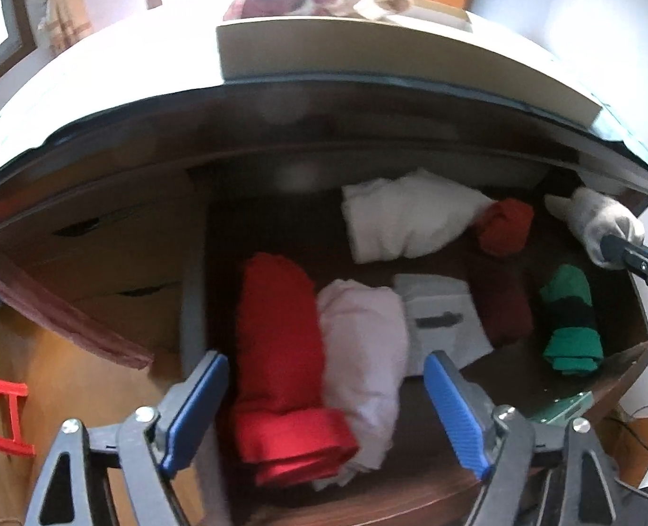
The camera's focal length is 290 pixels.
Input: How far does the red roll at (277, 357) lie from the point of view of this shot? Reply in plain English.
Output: 14.6cm from the camera.
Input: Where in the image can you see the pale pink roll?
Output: (362, 346)
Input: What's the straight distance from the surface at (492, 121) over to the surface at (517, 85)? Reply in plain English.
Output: It comes to 3.4cm.
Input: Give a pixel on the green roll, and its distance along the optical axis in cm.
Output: (570, 319), 20.1cm
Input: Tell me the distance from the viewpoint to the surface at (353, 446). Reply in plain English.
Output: 12.4cm.
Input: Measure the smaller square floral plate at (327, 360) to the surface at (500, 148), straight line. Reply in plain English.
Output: This image doesn't seem to have a smaller square floral plate in it.
